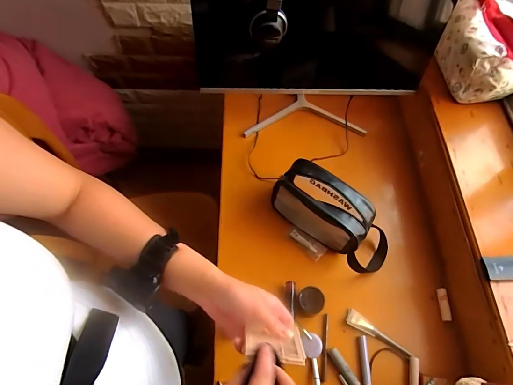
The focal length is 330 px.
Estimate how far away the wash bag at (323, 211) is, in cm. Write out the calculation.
Endpoints: (279, 178), (386, 257)
Actual span ≈ 28.2 cm
Span in the image = √((386 - 279)² + (257 - 178)²) = 133 px
Depth = focal length × actual span / span in the image = 330 × 28.2 / 133 = 70.0 cm
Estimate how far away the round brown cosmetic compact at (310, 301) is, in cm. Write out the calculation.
Endpoints: (310, 285), (310, 317)
Actual span ≈ 6.2 cm
Span in the image = 317 - 285 = 32 px
Depth = focal length × actual span / span in the image = 330 × 6.2 / 32 = 63.9 cm
